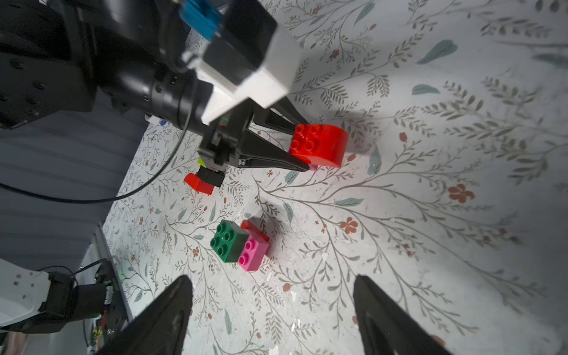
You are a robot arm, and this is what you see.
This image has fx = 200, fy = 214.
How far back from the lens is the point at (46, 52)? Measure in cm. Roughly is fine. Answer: Roughly 14 cm from the viewpoint.
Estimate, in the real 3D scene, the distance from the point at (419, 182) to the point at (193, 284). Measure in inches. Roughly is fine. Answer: Roughly 13 in in a straight line.
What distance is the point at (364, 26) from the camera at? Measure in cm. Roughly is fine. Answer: 26 cm from the camera.
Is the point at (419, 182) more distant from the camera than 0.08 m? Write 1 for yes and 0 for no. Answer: 1
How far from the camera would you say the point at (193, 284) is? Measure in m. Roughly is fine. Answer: It's roughly 0.31 m from the lens.
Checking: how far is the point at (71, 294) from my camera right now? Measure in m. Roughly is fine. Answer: 0.40 m, roughly.
